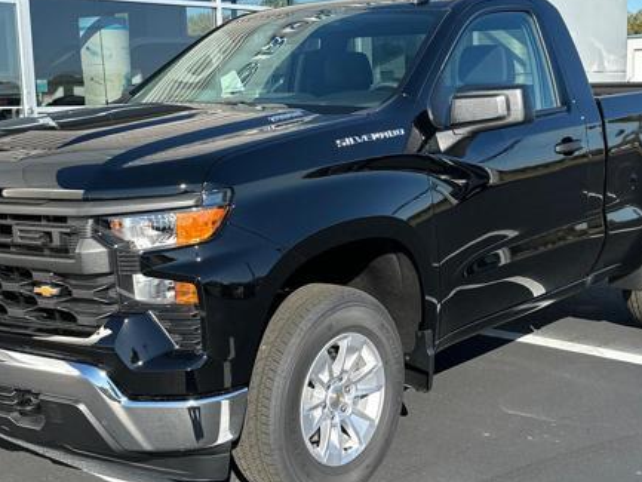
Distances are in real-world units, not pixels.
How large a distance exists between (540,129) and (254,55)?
1.42 m

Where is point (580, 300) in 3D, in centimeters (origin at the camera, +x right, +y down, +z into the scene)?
(192, 44, 691)

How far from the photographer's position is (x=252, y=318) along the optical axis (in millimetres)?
3043

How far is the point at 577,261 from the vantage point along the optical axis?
4.81 m

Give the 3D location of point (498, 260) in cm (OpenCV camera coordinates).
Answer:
(80, 9, 419)

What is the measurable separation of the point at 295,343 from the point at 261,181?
1.86ft

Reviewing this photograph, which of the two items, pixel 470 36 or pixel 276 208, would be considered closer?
pixel 276 208

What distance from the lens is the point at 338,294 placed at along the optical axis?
3.42 meters

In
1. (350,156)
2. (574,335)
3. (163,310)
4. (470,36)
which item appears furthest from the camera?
(574,335)

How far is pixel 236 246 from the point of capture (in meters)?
2.99

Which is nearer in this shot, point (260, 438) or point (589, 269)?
point (260, 438)

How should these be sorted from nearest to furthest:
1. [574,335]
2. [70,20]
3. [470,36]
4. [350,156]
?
[350,156]
[470,36]
[574,335]
[70,20]

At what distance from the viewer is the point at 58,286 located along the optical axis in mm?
3006

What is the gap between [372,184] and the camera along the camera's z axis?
11.4 ft

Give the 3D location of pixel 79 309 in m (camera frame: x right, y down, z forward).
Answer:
(-0.77, 0.22, 2.96)

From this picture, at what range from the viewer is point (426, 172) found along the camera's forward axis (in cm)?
374

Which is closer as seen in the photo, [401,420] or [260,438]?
[260,438]

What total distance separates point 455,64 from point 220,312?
1.83 meters

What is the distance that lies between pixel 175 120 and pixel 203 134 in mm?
374

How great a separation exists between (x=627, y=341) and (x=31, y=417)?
3984mm

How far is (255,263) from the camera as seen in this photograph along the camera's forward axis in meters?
3.04

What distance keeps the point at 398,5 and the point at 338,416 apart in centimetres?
207

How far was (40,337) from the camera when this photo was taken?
301 cm
